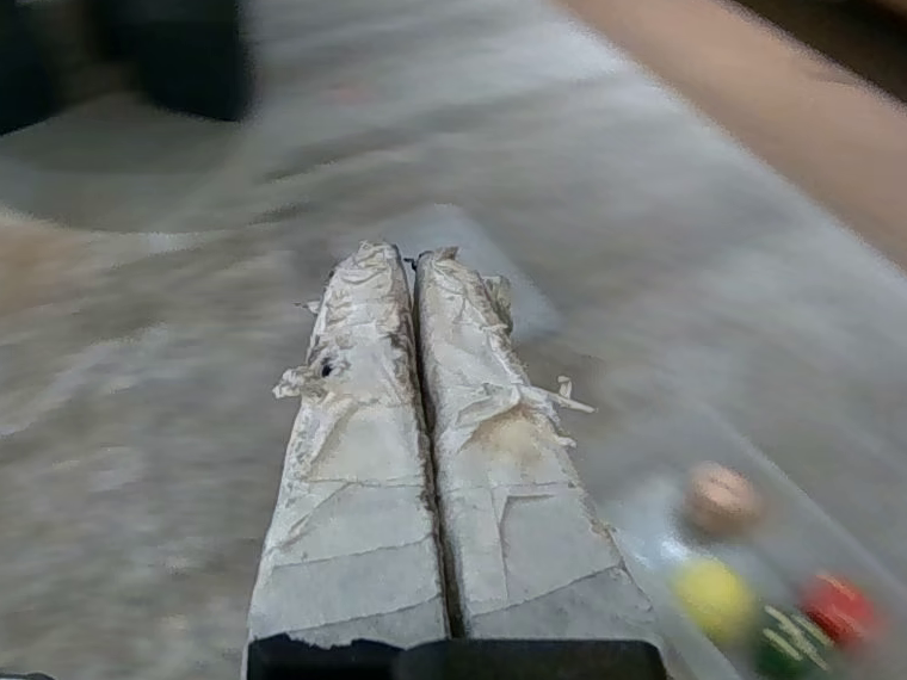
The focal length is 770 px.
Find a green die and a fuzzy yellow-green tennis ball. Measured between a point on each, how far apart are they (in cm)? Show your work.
Green die: pixel (797, 653), depth ≈ 63.1 cm
Fuzzy yellow-green tennis ball: pixel (713, 593), depth ≈ 66.2 cm
Gap across the image ≈ 6.9 cm
Depth gap = 66.2 − 63.1 = 3.1 cm
Total distance = √(gap across the image² + depth gap²) = √(6.9² + 3.1²) = 7.6 cm
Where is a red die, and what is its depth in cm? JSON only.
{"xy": [834, 601], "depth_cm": 65.6}
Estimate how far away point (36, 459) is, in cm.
88.3
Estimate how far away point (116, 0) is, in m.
1.248
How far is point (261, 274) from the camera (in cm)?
106.9
